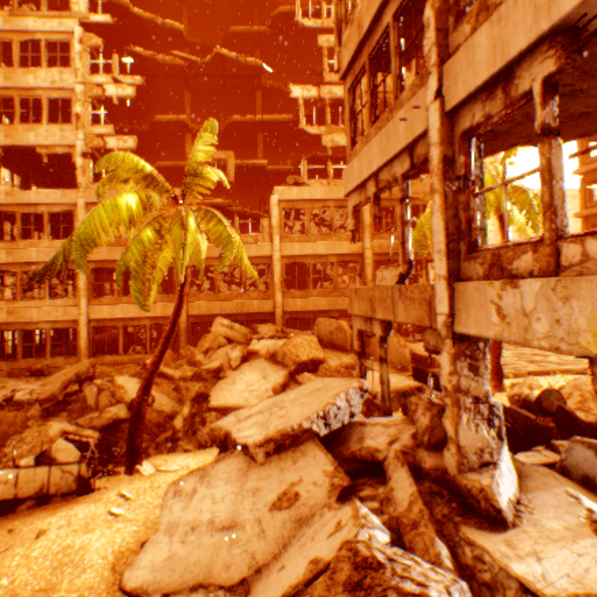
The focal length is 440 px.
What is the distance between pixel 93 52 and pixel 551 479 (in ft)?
94.1

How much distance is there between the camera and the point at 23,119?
2481 cm

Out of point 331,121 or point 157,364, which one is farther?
point 331,121

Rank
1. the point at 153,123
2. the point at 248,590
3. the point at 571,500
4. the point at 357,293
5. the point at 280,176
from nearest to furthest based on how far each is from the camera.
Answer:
the point at 248,590 < the point at 571,500 < the point at 357,293 < the point at 153,123 < the point at 280,176

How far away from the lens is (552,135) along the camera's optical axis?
4.53 meters

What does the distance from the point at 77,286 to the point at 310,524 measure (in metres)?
19.7

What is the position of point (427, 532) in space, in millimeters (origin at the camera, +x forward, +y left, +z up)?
(5530, -1512, -2782)

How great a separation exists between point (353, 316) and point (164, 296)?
14075mm

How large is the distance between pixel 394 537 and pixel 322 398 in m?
3.25

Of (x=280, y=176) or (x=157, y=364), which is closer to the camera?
(x=157, y=364)

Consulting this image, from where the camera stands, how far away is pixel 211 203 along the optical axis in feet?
74.7

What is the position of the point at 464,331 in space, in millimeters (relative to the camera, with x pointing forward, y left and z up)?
(5914, -2132, -416)

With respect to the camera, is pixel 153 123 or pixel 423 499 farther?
pixel 153 123

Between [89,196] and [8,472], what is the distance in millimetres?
16663

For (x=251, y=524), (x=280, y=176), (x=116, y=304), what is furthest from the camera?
(x=280, y=176)

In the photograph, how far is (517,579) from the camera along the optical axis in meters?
4.76

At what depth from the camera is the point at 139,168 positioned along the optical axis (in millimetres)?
10789

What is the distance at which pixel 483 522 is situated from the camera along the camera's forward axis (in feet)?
18.8

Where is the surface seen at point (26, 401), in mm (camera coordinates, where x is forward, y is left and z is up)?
(15378, 9944, -3722)

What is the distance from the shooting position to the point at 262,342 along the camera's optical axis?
19251 mm

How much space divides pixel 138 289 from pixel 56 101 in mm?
18420

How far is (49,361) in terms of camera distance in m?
21.4

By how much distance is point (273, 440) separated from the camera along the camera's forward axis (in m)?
7.82
